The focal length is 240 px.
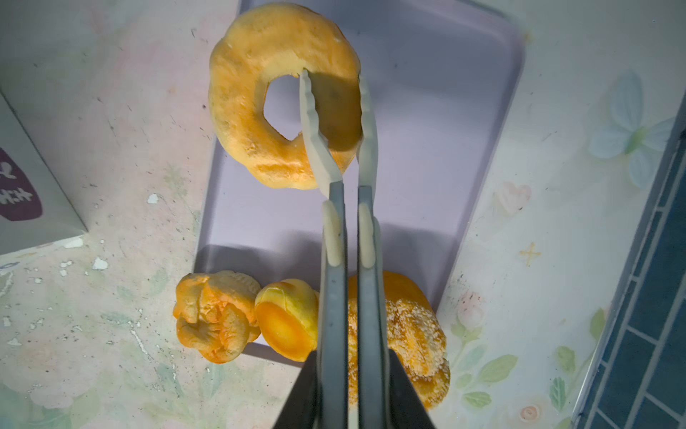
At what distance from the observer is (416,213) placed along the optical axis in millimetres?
265

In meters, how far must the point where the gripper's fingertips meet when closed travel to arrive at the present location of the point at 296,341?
0.158

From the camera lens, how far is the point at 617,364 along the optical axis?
0.341 metres

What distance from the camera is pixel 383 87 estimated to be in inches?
9.55

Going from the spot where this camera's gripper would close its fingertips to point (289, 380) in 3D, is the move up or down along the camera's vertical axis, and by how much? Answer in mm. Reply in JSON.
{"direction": "down", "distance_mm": 129}

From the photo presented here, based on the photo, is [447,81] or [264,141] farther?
[447,81]

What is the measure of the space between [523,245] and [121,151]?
0.446m

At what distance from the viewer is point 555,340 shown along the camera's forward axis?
0.984 feet

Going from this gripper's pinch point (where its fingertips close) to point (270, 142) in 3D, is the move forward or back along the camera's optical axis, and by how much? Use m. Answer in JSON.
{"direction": "forward", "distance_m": 0.053}

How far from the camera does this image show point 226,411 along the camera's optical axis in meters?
0.303

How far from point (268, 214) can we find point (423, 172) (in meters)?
0.171

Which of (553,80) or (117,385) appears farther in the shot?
(117,385)

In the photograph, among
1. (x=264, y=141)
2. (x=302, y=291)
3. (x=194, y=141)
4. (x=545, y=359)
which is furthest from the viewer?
(x=545, y=359)

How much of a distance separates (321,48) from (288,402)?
152 millimetres

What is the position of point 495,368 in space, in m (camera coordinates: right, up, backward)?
(0.184, -0.169, -0.304)

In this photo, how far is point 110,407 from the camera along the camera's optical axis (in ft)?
0.977

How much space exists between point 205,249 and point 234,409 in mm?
197

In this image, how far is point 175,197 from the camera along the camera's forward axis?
25.7 cm

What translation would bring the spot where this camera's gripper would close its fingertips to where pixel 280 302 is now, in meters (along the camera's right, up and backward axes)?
(-0.058, -0.013, -0.116)

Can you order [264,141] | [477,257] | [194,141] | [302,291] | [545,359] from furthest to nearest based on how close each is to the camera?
1. [545,359]
2. [477,257]
3. [194,141]
4. [302,291]
5. [264,141]

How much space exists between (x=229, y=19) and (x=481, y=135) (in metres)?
0.272

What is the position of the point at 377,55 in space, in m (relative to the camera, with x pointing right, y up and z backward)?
(0.028, 0.156, -0.238)

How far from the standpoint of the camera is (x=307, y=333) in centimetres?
21.8

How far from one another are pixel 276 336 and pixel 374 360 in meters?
0.198

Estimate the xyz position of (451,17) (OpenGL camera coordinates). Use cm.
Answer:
(10.0, 18.8, -23.4)

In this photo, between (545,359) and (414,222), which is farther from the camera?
(545,359)

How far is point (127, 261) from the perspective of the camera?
268 mm
